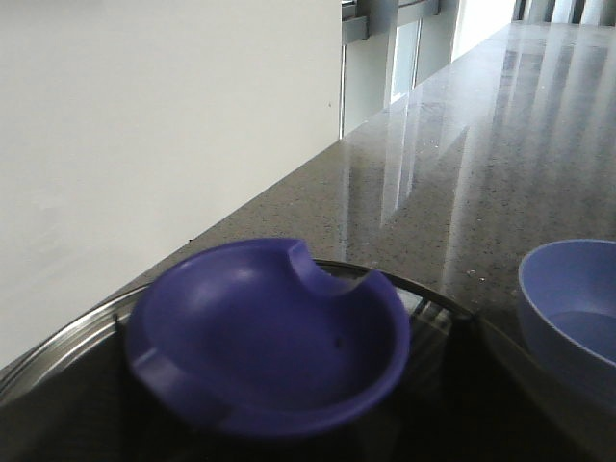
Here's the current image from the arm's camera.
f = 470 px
range to point (x=93, y=141): 363 millimeters
Euclidean point (x=8, y=140)–point (x=103, y=126): 71 millimeters
camera proximity point (x=8, y=140) vs point (x=103, y=126): point (x=8, y=140)
straight-line distance point (x=135, y=249) to point (x=93, y=141): 105 millimeters
point (x=526, y=400) distance to camera: 78 millimeters
depth margin point (x=516, y=188) over point (x=310, y=325): 485 millimeters
